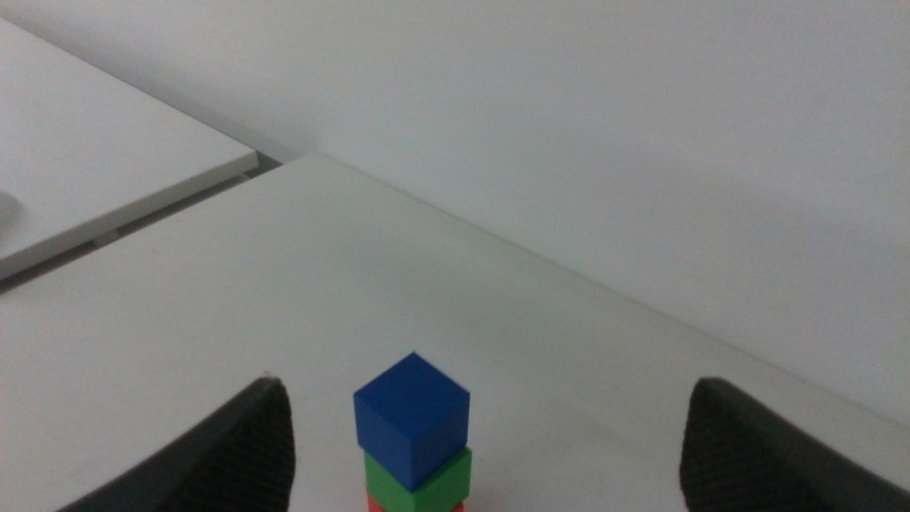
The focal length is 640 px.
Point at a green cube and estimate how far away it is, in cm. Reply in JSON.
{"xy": [431, 491], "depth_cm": 39.5}
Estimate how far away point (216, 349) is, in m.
0.592
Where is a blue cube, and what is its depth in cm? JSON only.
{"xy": [413, 403], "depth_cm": 36.8}
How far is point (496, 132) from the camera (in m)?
0.681
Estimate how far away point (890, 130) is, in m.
0.451
